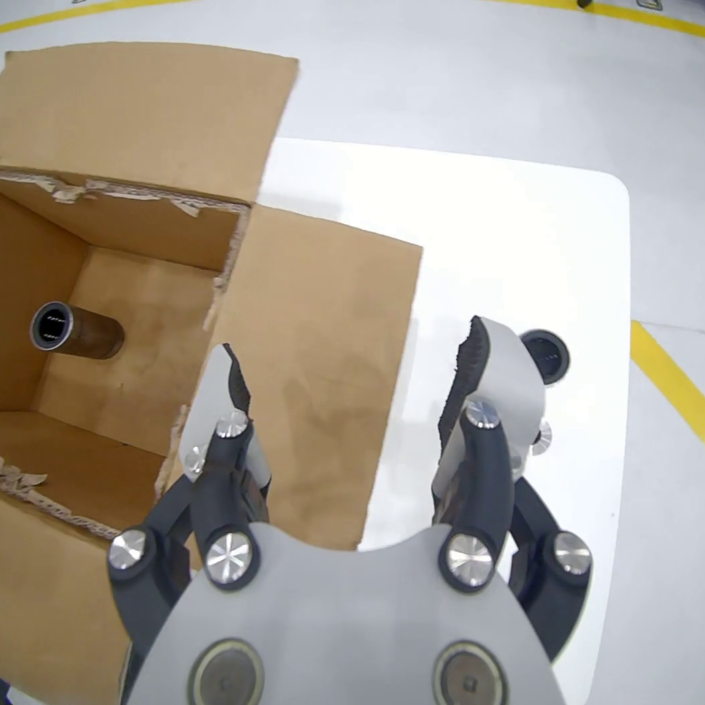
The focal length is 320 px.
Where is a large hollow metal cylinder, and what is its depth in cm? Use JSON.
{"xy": [64, 329], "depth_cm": 29.7}
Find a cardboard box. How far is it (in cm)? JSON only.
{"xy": [105, 187], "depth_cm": 23.1}
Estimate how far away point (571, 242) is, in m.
0.355
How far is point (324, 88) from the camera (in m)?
1.210
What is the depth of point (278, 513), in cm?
18.0
